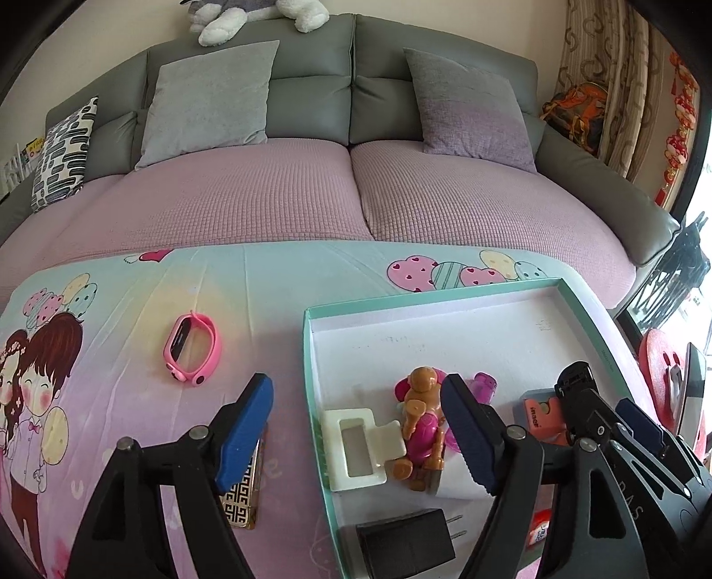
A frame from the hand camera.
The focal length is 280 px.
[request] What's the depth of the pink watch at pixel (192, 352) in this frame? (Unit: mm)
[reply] 204 mm.
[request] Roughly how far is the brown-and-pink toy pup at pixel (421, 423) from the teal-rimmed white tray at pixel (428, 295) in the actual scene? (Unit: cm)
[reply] 11.8 cm.
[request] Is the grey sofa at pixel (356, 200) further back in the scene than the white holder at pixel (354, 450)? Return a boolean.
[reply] True
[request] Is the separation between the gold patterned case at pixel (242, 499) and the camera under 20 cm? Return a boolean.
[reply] True
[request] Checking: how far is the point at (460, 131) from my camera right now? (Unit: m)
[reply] 0.617 m.
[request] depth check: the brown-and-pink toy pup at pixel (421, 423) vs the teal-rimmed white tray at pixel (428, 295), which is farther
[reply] The teal-rimmed white tray.
